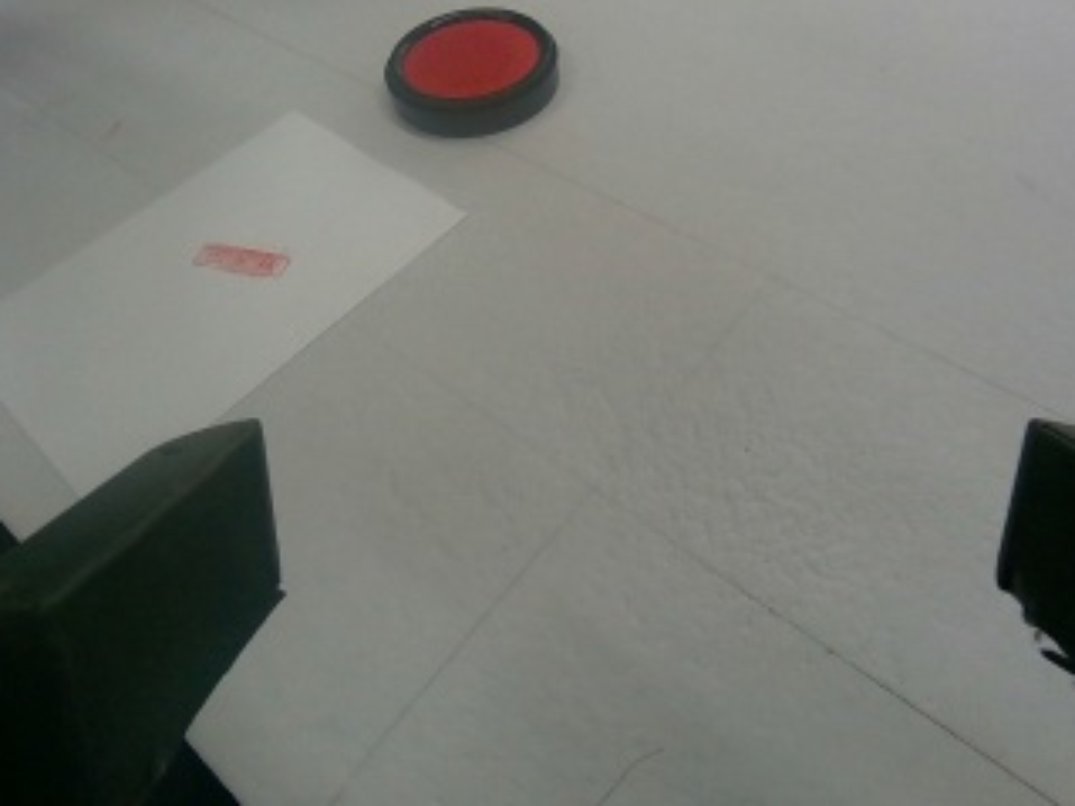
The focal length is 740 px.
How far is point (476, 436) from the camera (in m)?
0.208
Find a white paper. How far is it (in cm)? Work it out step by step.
Position in the image: (119, 352)
Opposite edges: (18, 419), (396, 172)
Apparent size = √((396 − 18)² + (419 − 172)²) = 452 px
Physical size ≈ 14.8 cm
Distance = focal length × physical size / apparent size = 740 × 14.8 / 452 = 24.2 cm
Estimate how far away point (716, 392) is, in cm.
20.9
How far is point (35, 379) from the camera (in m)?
0.233
